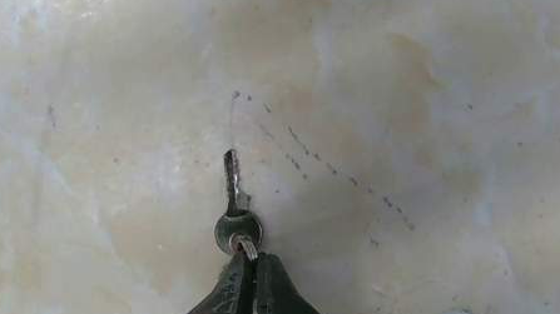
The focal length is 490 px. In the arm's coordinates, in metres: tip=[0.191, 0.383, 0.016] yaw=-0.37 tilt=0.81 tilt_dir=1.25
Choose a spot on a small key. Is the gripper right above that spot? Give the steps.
Small key: at (239, 233)
Going straight down, the gripper lands at: (260, 260)
Error right in the picture ≈ -0.007 m
Error up in the picture ≈ 0.009 m
Picture right, in the arm's axes = (cos(yaw), sin(yaw)) = (cos(-0.37), sin(-0.37)) = (0.932, -0.362)
Picture up, in the arm's axes = (-sin(yaw), cos(yaw)) = (0.362, 0.932)
Move = error right × picture right + error up × picture up = -0.007 × (0.932, -0.362) + 0.009 × (0.362, 0.932) = (-0.003, 0.011) m
New position = tip + move = (0.191, 0.383) + (-0.003, 0.011) = (0.188, 0.394) m
Length of the move = √((-0.003)² + 0.011²) = 0.011 m
Lined up (within 0.02 m)? 0.011 < 0.02, so yes
